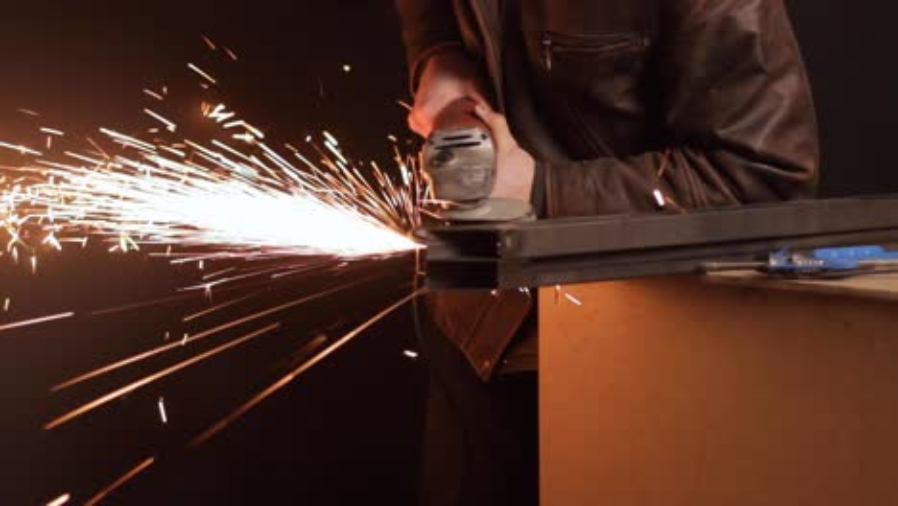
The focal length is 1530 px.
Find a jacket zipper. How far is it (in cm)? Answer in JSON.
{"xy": [586, 48], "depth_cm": 204.5}
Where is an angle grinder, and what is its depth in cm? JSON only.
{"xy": [465, 169], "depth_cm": 173.2}
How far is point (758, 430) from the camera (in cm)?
162.9
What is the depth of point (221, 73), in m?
2.663
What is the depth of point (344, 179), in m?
2.825
